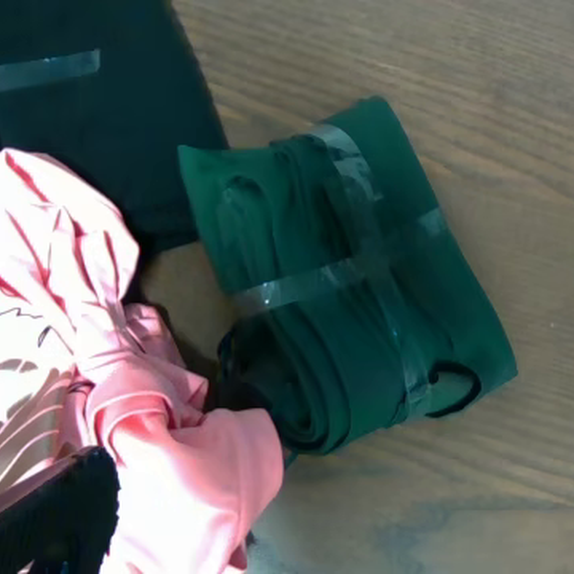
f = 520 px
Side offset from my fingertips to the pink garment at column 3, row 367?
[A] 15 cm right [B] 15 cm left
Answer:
B
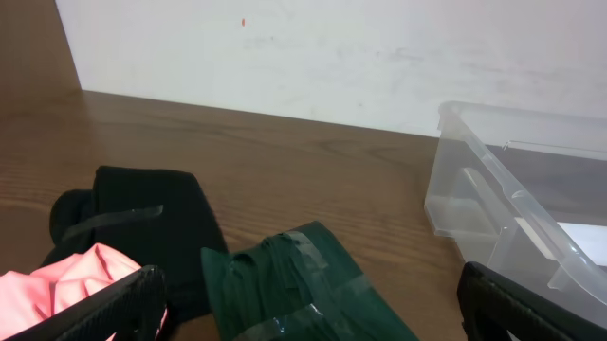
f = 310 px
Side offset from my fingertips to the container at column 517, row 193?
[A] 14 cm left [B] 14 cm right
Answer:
B
